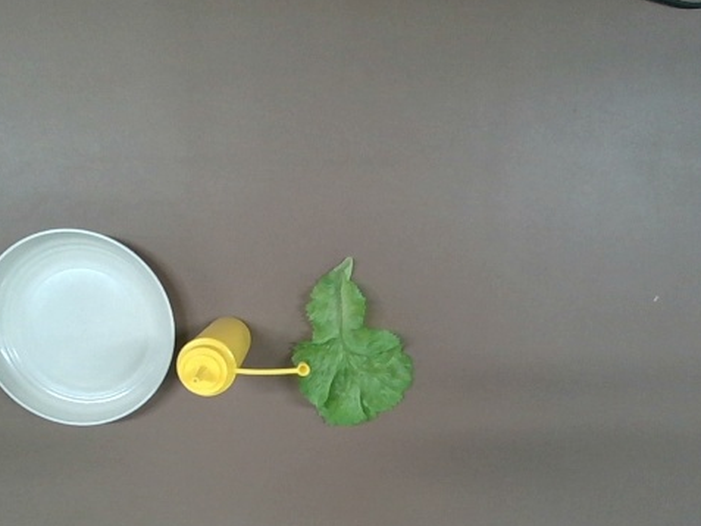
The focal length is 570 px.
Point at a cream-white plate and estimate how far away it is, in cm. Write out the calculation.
Location: (74, 319)
Opposite edges: (74, 229), (74, 423)
Size in the image = 423 - 229 = 194 px
True size ≈ 19.6 cm
Depth = focal length * true size / size in the image = 570 * 19.6 / 194 = 57.6 cm
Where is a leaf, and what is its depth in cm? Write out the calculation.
Location: (359, 378)
Opposite edges: (310, 297), (379, 413)
Size in the image = sqrt((379 - 310)^2 + (413 - 297)^2) = 135 px
True size ≈ 14.3 cm
Depth = focal length * true size / size in the image = 570 * 14.3 / 135 = 60.4 cm
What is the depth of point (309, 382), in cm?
58.1
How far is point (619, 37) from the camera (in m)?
0.532
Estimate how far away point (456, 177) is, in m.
0.557
